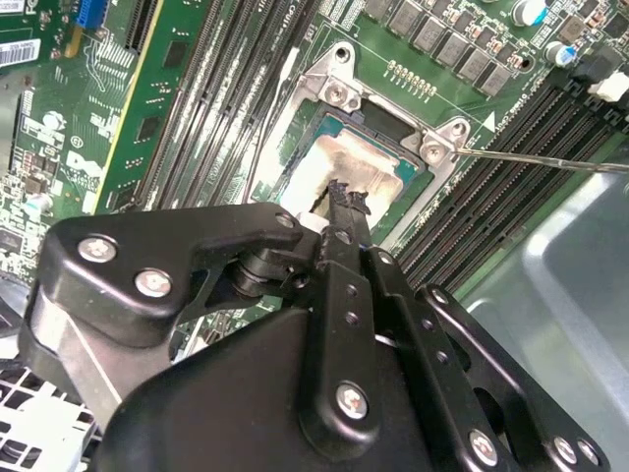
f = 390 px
Prompt: Compute the depth of pixel (532, 117) in camera coordinates. (Unit: inches) Roughly is fine. Just the number.
Response: 6

Prompt: Compute the depth of pixel (148, 211) in camera coordinates. (Unit: inches) Roughly is fine. Just the number.
Response: 3

Prompt: Compute the depth of pixel (518, 431) in camera coordinates. (Unit: inches) Roughly is fine. Just the number.
Response: 4

Prompt: Compute the depth of pixel (250, 170) in camera coordinates. (Unit: inches) Roughly is fine. Just the number.
Response: 7

Prompt: Compute the depth of pixel (505, 26) in camera coordinates. (Unit: inches) Roughly is fine. Just the number.
Response: 5

Prompt: Compute the depth of pixel (218, 28) in camera coordinates. (Unit: inches) Roughly is fine. Just the number.
Response: 6

Prompt: What's the spatial distance between pixel (518, 431) and pixel (350, 382)? (Unit: inches) Roughly is fine. Just the number.
Response: 2

